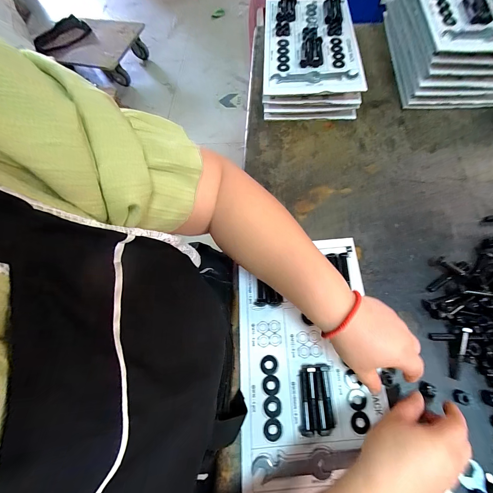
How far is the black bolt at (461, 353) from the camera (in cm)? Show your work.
Endpoints: (465, 327), (450, 378)
Physical span ≈ 7.2 cm
Apparent span = √((465 − 450)² + (378 − 327)²) = 53 px
Focal length ≈ 240 px
Depth = focal length × physical span / apparent span = 240 × 7.2 / 53 = 32.6 cm
